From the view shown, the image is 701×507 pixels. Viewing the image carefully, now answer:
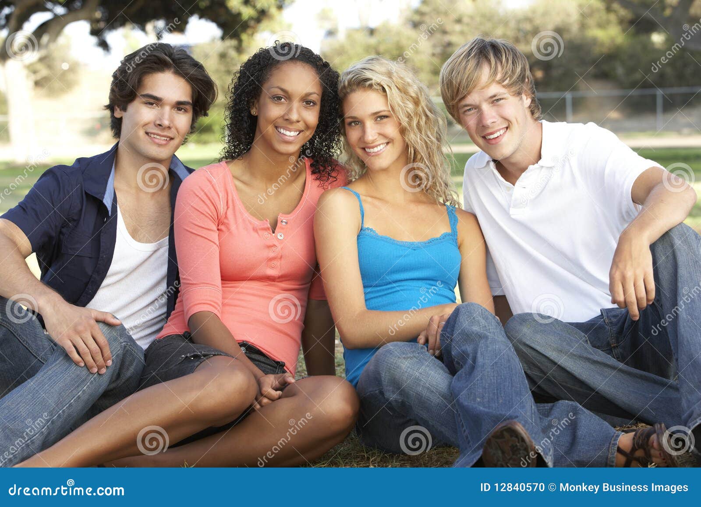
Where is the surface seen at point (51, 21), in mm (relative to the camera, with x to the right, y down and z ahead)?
(-7556, -5857, 18594)

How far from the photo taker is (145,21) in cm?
1808

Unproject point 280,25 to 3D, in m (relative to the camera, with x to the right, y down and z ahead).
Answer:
(-1.61, -5.23, 16.84)

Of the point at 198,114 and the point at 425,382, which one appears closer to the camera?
the point at 425,382

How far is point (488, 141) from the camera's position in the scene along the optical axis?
3.08m

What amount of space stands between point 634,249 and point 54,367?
1992 millimetres

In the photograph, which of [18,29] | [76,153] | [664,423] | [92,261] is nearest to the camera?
[664,423]

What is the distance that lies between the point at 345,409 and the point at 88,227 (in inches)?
51.8

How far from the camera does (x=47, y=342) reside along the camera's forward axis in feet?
8.89

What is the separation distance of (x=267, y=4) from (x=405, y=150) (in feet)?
44.4

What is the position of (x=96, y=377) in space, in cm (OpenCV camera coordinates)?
(-86, 42, 251)

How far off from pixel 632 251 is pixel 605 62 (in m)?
29.6

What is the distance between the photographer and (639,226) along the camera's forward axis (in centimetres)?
252

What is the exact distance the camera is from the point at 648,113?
23.2 meters

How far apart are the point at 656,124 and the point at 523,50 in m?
7.70

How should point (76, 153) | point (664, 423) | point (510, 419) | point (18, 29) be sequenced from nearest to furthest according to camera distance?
1. point (510, 419)
2. point (664, 423)
3. point (18, 29)
4. point (76, 153)

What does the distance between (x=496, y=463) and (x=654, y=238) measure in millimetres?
1007

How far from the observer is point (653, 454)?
7.42ft

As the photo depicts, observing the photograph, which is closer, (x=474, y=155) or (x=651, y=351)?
(x=651, y=351)

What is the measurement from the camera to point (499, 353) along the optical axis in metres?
2.32

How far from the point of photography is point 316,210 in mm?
2998

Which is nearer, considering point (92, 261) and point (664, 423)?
point (664, 423)
